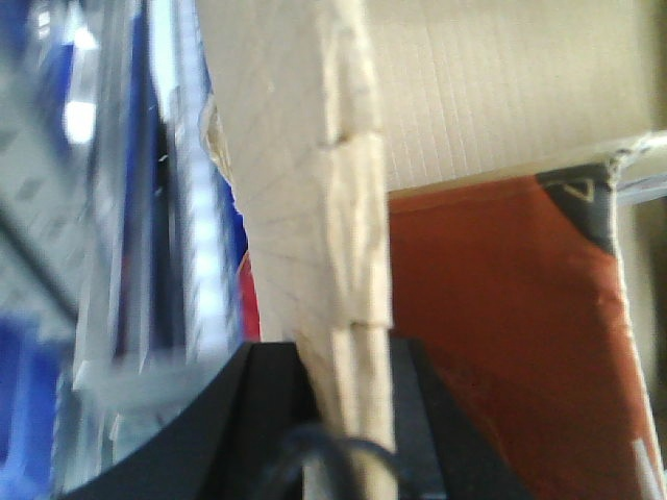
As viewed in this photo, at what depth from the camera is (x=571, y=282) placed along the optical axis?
0.105 m

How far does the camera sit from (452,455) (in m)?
0.068

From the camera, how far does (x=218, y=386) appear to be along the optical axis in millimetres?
86

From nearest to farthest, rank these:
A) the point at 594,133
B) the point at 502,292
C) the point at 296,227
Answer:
the point at 296,227 < the point at 502,292 < the point at 594,133

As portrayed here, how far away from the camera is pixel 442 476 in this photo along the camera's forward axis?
0.211 feet

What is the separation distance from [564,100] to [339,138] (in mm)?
297

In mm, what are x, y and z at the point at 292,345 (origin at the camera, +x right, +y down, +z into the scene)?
(-5, 23, 100)

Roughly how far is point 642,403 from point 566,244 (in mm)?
39

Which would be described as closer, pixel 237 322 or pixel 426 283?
pixel 426 283

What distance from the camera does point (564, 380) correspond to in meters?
0.117

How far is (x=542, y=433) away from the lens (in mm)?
132

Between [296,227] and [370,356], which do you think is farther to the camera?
[296,227]

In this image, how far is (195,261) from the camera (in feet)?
1.333

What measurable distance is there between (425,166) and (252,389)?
22.5cm

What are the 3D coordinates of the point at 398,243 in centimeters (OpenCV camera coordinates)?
(2.4, 0.5, 15.6)

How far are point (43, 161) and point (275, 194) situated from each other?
0.276 m

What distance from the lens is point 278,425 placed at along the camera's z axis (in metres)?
0.078
